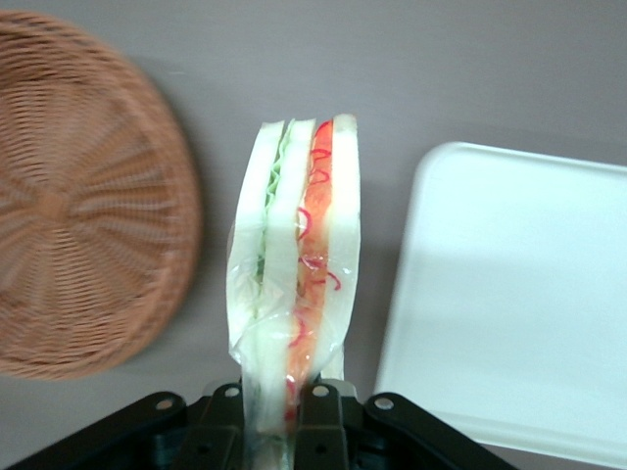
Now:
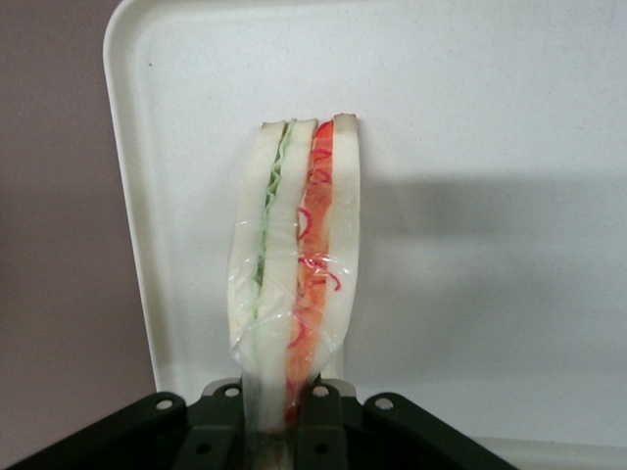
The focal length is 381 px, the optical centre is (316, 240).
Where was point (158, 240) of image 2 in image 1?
[402, 276]
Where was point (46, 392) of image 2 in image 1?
hidden
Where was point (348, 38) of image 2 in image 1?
[553, 183]
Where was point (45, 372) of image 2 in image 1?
hidden
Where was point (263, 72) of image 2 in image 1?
[500, 191]
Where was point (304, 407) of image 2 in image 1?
on the gripper
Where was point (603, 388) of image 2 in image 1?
out of view
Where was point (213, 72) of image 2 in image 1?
[470, 185]
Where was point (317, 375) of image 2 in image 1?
on the gripper
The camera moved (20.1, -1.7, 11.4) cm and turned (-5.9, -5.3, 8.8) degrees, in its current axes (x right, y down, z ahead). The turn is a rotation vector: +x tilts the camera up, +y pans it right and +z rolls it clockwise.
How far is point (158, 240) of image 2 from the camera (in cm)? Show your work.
In image 1: (402, 276)
Lens distortion: small
With the camera's turn undone = (402, 276) rotated by (5.9, 5.3, -8.8) degrees = (441, 221)
Shift in x = 441 - 158 = 283 px
Pixels from centre = 441 - 316 = 125 px
Depth = (focal length * move right - pixels from centre * move ahead) / shift = (381 * 20.1 - 125 * 11.4) / 283 = (7658.1 - 1425) / 283 = 6233.1 / 283 = 22.0 cm
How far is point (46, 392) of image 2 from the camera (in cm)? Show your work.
In image 1: hidden, so can't triangulate
Estimated depth ~ 26.4 cm
